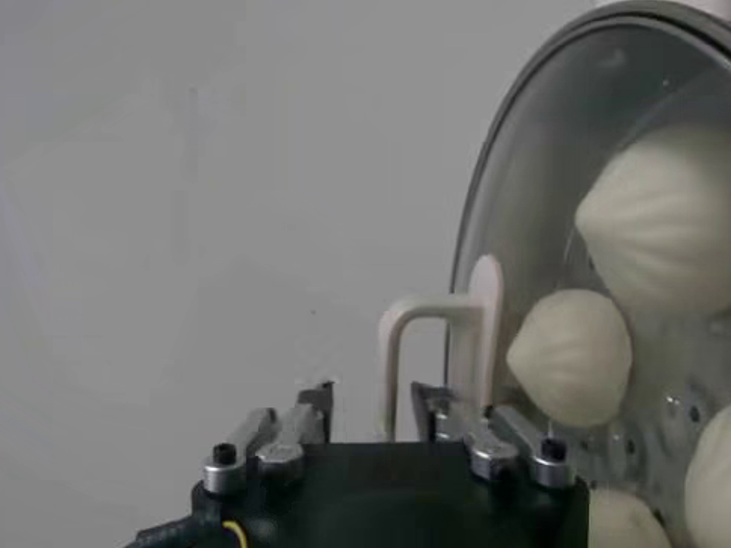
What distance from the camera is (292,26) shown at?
1.623 ft

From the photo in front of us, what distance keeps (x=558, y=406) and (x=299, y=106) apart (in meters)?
0.373

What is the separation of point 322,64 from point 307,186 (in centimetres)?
12.2

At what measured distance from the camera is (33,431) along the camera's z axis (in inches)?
20.16

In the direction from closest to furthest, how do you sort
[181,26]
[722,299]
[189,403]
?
[722,299] → [181,26] → [189,403]

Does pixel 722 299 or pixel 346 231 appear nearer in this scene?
pixel 722 299

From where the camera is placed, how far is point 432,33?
51.3cm

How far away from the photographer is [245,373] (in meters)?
0.531

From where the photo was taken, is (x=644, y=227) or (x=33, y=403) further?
(x=33, y=403)

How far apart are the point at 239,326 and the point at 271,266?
0.239 ft

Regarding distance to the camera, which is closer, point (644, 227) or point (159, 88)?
point (644, 227)

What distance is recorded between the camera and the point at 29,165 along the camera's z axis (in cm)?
48.0

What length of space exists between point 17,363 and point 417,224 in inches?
17.56

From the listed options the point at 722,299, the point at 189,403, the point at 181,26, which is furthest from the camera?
the point at 189,403

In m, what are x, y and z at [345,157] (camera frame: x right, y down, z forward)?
(-0.022, -0.120, 0.516)

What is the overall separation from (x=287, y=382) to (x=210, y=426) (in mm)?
97

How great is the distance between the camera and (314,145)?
0.511 meters

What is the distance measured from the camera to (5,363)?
19.63 inches

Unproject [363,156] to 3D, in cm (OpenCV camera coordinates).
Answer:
(-0.3, -12.1, 51.9)

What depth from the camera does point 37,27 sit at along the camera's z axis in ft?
1.531

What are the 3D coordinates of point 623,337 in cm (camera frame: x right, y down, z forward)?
(13.7, 3.4, 27.0)

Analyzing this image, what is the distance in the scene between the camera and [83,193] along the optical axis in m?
0.489

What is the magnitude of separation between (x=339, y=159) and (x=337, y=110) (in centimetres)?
4.8
